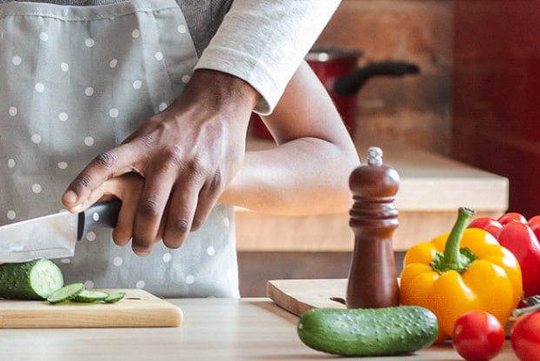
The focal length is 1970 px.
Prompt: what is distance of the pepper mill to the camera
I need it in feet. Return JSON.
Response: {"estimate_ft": 7.9}

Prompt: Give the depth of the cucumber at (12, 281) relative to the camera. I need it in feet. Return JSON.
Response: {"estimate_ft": 8.2}

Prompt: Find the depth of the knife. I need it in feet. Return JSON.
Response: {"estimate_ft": 8.2}

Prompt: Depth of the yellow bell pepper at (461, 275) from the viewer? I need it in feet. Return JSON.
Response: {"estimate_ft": 7.8}

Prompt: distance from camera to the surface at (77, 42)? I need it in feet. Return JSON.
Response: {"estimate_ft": 8.8}

